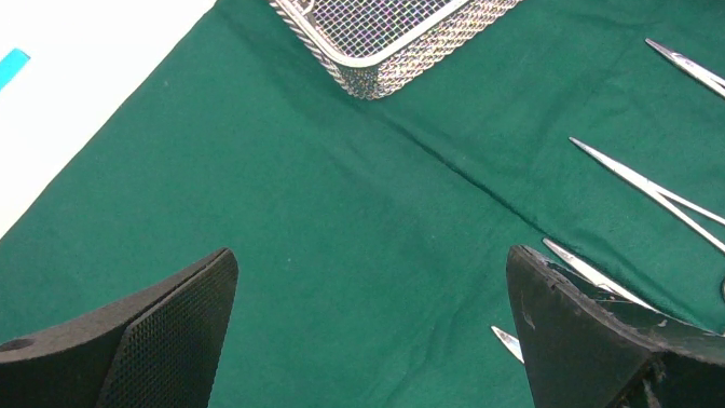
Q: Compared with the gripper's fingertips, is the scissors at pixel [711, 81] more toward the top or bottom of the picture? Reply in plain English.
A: The scissors at pixel [711, 81] is closer to the top edge than the gripper's fingertips.
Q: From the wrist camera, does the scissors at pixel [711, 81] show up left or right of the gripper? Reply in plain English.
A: The answer is right.
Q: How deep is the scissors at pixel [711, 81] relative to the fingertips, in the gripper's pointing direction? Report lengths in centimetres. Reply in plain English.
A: Roughly 18.8 cm ahead of the tips.
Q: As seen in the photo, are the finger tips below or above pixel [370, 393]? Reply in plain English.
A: The finger tips appear above pixel [370, 393] in the photo.
